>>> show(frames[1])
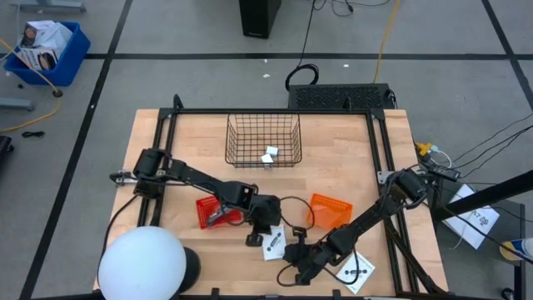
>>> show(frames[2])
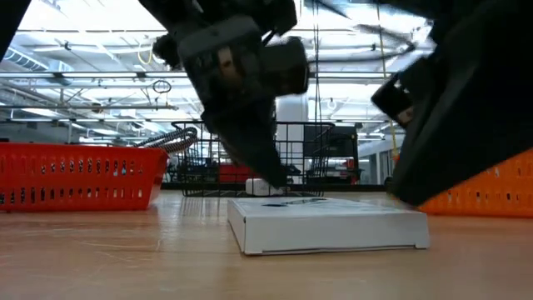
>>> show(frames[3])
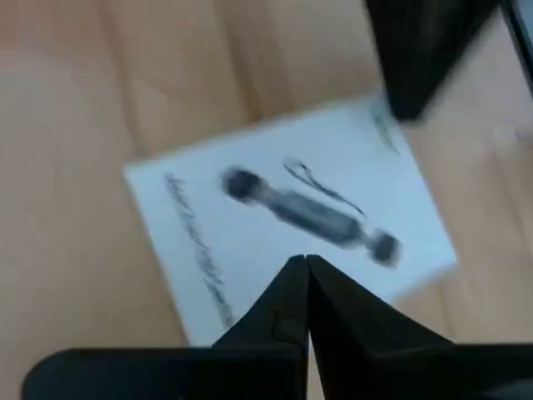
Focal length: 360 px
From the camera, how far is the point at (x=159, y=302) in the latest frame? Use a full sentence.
The camera is separated from the point at (x=159, y=302) in the latest frame by 4.9 inches.
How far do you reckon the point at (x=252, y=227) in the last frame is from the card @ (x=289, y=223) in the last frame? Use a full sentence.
The direct distance between the point at (x=252, y=227) in the last frame and the card @ (x=289, y=223) in the last frame works out to 0.6 inches.
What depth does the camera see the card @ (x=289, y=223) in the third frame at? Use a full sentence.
The card @ (x=289, y=223) in the third frame appears at a camera distance of 5.7 inches.
